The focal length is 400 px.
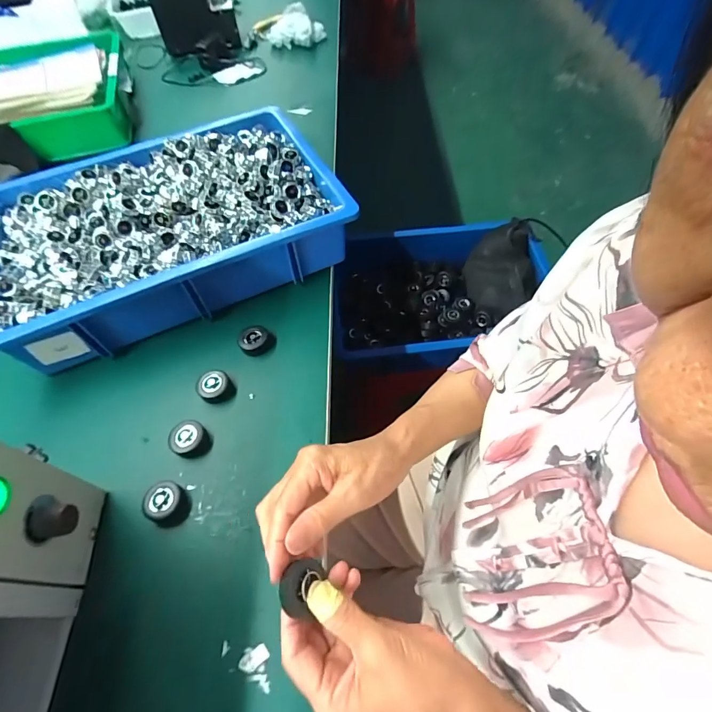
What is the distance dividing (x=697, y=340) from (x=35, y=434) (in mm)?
567

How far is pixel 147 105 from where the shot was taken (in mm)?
875

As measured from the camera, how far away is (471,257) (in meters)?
0.859

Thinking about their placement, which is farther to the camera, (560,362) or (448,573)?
(448,573)

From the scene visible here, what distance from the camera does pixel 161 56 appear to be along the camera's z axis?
0.912m

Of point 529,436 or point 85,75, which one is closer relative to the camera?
point 529,436

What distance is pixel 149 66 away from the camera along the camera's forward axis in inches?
36.37

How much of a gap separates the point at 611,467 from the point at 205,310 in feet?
1.474

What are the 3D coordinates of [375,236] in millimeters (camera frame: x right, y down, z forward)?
(42, -254, 847)

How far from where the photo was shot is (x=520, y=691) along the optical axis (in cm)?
28.9

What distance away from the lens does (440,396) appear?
41.5 centimetres

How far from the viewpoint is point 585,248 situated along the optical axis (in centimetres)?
30.0

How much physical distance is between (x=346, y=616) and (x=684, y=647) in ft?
0.614

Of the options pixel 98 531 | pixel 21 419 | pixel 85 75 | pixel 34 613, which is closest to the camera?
pixel 34 613

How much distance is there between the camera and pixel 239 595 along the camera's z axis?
0.359 metres

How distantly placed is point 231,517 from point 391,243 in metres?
0.652

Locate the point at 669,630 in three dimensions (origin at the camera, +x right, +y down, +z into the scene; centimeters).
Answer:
(15.3, 13.4, 19.4)

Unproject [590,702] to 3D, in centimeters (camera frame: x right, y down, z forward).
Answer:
(13.7, 20.3, 23.3)

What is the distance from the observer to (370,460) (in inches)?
12.86

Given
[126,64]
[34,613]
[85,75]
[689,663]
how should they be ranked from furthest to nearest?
[126,64] → [85,75] → [34,613] → [689,663]

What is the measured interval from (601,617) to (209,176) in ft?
1.877
